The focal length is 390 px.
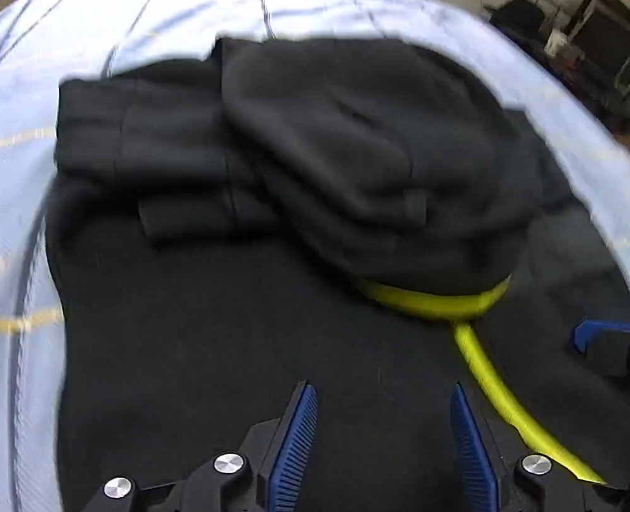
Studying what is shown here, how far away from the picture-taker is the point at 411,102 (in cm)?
23.3

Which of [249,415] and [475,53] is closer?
[249,415]

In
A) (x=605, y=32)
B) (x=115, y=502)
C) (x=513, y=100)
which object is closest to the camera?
(x=115, y=502)

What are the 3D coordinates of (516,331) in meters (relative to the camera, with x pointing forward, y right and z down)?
(0.170, 0.099, 0.037)

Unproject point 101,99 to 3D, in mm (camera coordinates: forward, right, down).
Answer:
(189, -129, -92)

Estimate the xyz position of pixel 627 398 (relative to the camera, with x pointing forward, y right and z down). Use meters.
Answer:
(0.141, 0.160, 0.072)

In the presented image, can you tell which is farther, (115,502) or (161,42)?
(161,42)

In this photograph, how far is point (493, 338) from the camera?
0.169 m

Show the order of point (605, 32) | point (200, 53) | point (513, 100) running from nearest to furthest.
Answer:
point (200, 53) → point (513, 100) → point (605, 32)

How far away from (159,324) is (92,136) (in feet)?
0.375

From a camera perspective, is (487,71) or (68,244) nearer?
(68,244)

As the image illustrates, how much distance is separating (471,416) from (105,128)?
21.5cm

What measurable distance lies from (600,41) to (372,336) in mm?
1809

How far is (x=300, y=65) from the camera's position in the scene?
0.747ft

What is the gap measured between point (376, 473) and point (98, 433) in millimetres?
99

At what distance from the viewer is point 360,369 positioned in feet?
0.471

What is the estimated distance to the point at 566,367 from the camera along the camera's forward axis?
0.506 ft

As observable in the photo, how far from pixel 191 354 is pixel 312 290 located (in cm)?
5.8

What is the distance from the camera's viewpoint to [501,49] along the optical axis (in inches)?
22.80

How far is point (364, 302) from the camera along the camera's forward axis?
0.550 feet

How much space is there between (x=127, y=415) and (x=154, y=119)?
160 mm

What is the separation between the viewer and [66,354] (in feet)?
0.414

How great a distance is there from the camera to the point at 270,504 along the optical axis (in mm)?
66
